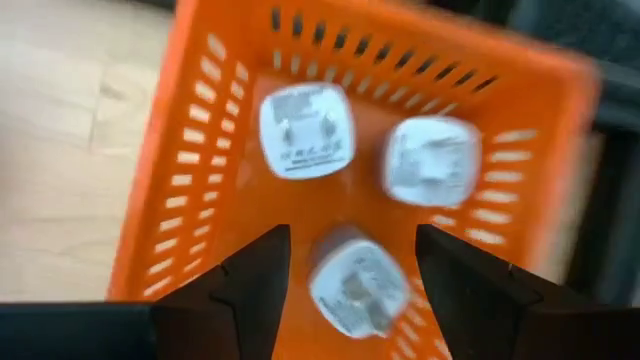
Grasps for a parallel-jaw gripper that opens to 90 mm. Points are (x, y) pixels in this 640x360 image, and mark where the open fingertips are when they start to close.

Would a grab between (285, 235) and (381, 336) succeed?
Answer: Yes

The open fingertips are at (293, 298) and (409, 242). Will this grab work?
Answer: Yes

